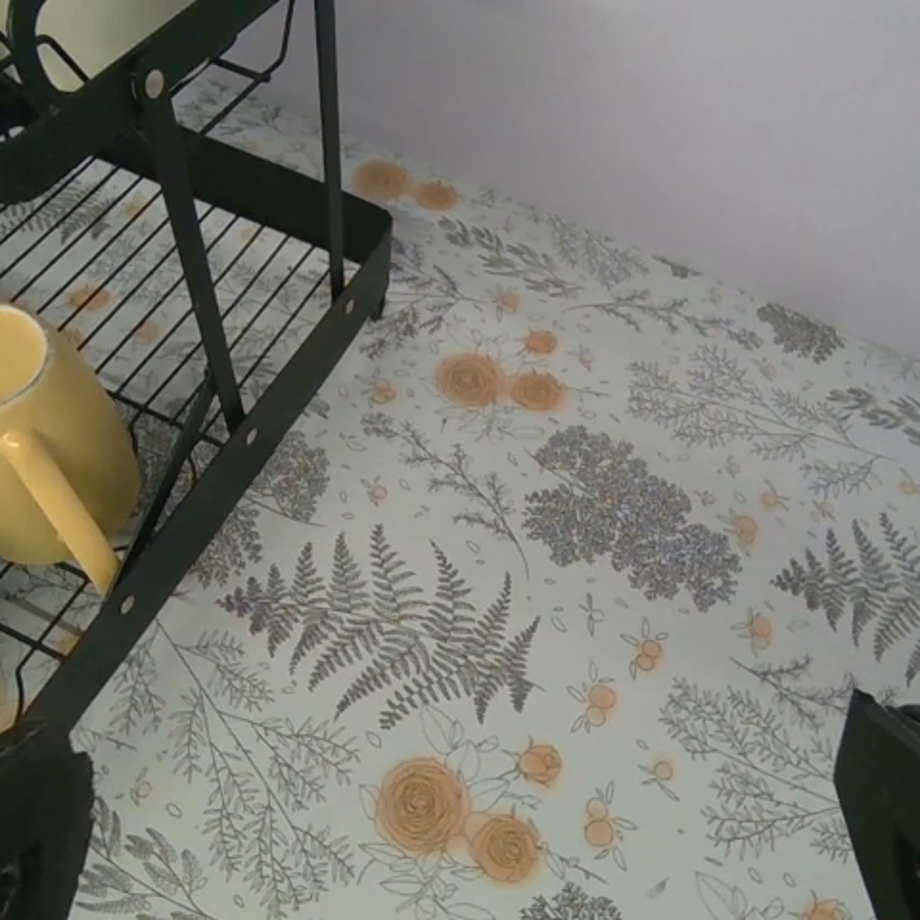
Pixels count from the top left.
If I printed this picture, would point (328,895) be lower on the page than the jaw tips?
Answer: yes
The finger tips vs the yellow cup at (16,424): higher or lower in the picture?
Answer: lower
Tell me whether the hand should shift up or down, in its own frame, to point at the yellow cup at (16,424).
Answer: down
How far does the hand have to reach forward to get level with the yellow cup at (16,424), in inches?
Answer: 8.1 inches
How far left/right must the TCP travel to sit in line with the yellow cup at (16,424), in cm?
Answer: left by 17.5 centimeters
